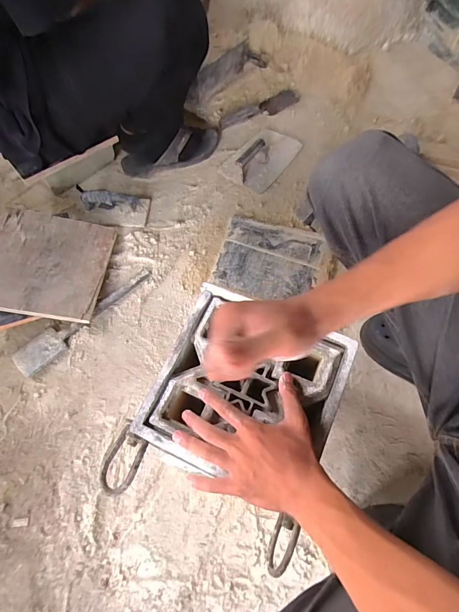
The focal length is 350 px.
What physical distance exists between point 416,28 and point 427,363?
139.1 centimetres

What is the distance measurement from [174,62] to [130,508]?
2.518ft

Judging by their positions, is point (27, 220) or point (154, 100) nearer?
point (154, 100)

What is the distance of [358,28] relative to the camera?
121.8 cm

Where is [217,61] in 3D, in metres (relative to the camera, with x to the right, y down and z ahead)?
(-0.033, -0.685, 0.977)

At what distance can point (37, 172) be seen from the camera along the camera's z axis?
0.77 m

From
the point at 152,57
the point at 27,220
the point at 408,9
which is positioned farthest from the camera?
the point at 408,9

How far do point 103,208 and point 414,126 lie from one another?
3.111 ft

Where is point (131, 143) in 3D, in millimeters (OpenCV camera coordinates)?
(-254, -420, 903)

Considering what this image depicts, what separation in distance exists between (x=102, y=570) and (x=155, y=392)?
1.183 ft

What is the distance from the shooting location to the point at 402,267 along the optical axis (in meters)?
0.29

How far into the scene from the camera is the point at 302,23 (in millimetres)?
1206

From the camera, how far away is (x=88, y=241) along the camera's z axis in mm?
796

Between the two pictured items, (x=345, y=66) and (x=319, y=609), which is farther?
(x=345, y=66)

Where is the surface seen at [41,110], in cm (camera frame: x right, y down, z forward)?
(-34.9, -36.2, 64.8)

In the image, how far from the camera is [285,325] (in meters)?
0.25

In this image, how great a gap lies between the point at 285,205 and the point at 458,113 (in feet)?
2.27

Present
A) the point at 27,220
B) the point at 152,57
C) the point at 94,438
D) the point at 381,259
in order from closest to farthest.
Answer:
the point at 381,259
the point at 152,57
the point at 94,438
the point at 27,220

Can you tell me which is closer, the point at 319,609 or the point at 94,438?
the point at 319,609

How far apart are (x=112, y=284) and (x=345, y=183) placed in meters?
0.57

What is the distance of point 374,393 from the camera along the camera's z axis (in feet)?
2.19

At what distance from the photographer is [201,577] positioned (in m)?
0.57

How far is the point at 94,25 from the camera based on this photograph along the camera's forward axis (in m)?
0.55
